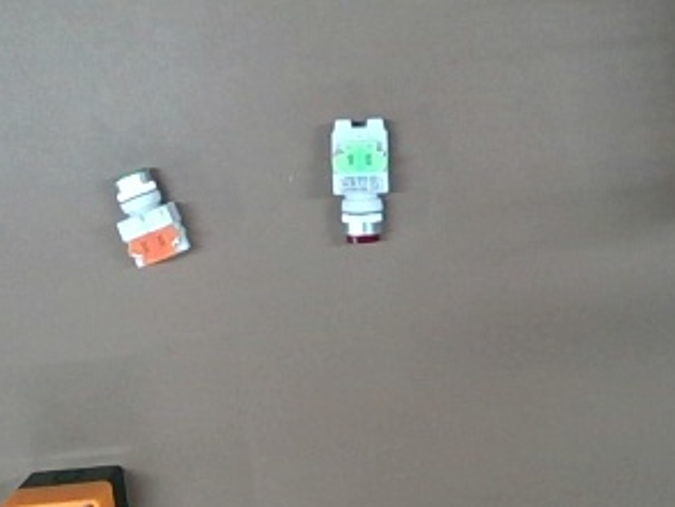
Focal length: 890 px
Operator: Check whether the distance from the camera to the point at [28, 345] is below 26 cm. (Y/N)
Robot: N
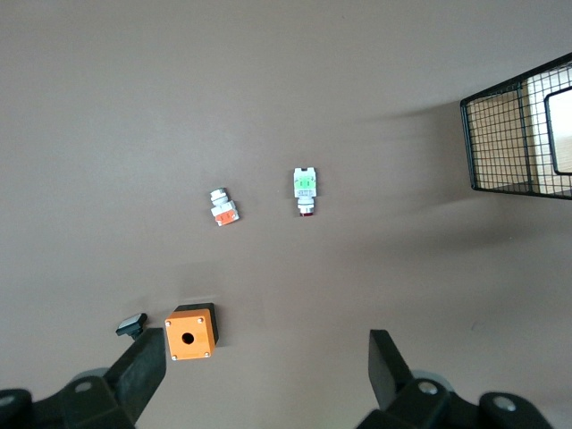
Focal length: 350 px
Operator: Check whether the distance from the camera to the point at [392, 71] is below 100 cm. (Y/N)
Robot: Y
